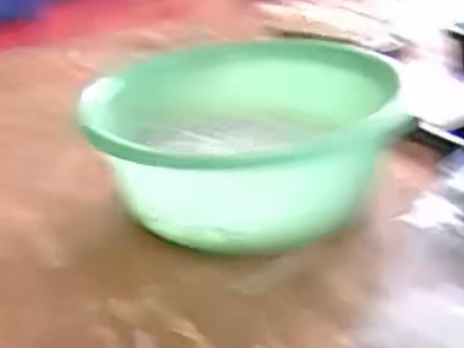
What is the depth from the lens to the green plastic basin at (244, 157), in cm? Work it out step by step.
Opposite edges: (89, 143), (412, 116)
Actual span parallel to the image plane ≈ 33.0 cm
Span in pixels = √((412 - 89)² + (143 - 116)²) = 324 px
Focal length ≈ 870 px
Distance from the camera = focal length · actual span / span in pixels = 870 · 33.0 / 324 = 88.6 cm
